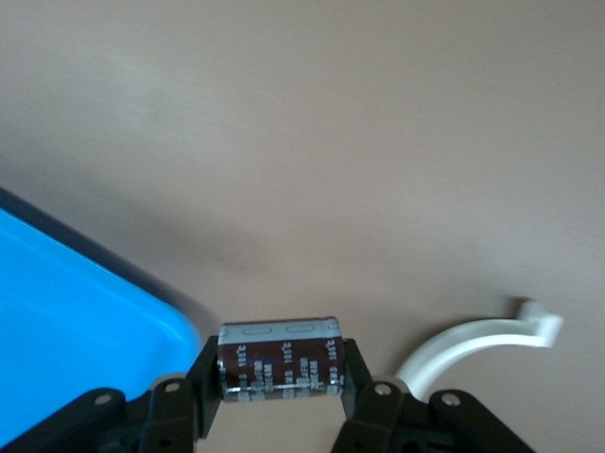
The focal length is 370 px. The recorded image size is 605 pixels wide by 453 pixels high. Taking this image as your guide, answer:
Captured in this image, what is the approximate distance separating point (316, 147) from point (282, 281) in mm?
101

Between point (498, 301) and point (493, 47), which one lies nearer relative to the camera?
point (493, 47)

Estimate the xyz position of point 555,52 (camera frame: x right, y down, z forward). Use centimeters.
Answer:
(17.3, -12.4, 25.2)

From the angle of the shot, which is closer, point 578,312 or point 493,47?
point 493,47

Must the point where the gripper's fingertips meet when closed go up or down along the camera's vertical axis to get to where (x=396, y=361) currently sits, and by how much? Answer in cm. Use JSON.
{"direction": "down", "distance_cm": 3.9}

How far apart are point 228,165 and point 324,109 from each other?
0.261 feet

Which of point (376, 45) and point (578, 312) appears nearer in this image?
point (376, 45)

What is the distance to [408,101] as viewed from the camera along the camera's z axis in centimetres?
25.7

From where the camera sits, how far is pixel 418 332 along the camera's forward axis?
0.278 meters

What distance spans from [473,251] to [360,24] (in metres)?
0.181

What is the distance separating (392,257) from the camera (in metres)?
0.271

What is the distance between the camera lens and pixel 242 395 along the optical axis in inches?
5.44

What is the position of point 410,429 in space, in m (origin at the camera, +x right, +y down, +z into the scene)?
(0.030, 0.058, 0.105)

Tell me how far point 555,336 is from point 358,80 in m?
0.242

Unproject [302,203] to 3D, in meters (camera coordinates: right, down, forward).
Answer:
(-0.002, -0.020, 0.266)

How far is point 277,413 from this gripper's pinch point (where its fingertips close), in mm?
148

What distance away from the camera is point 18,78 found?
0.257 metres

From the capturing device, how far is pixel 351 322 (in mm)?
277

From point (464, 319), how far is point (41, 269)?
1.057ft

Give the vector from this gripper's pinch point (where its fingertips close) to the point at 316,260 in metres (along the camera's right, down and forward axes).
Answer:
(0.018, -0.040, 0.107)

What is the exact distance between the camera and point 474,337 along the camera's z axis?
0.852 feet

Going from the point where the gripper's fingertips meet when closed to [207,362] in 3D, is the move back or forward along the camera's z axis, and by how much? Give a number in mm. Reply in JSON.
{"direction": "back", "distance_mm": 30}

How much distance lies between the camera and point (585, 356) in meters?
0.278

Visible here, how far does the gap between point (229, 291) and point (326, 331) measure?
0.143m

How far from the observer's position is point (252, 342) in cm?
14.2
